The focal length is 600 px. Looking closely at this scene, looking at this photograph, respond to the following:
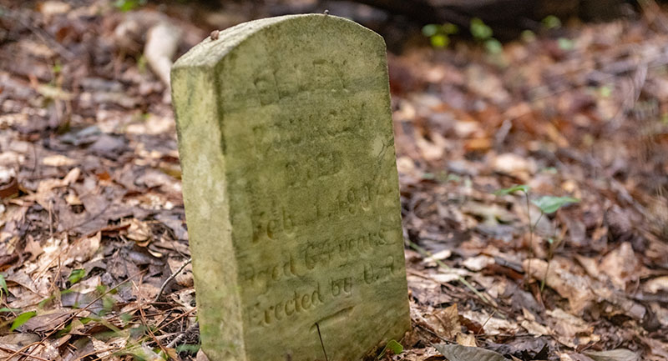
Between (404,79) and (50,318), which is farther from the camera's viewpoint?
(404,79)

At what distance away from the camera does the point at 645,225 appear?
12.5 feet

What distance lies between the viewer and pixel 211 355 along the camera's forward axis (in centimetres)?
202

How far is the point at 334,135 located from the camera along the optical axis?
207 centimetres

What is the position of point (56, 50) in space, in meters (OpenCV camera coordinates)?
(-2.20, -1.03, 4.77)

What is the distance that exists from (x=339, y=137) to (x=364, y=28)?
391 millimetres

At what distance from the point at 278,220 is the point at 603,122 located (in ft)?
14.8

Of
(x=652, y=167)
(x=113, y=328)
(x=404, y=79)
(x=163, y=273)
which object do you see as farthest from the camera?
(x=404, y=79)

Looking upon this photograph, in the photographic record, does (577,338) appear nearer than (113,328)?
No

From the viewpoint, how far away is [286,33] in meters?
1.88

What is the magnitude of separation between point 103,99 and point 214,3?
2331 mm

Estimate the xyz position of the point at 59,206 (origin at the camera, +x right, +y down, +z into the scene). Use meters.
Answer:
(-1.32, 0.12, 2.90)

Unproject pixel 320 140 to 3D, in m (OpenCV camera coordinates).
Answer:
(-0.05, -0.13, 2.02)

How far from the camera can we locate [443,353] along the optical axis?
219cm

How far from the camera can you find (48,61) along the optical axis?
15.2ft

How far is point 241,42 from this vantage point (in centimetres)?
176

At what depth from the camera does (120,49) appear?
16.2 ft

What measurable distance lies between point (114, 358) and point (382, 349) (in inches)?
38.3

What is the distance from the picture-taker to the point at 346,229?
2.14 meters

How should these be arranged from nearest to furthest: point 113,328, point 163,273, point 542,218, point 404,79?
point 113,328 → point 163,273 → point 542,218 → point 404,79

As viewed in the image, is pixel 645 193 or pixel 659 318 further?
pixel 645 193

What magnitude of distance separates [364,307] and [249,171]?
0.76 metres

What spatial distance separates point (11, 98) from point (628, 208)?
4.16m
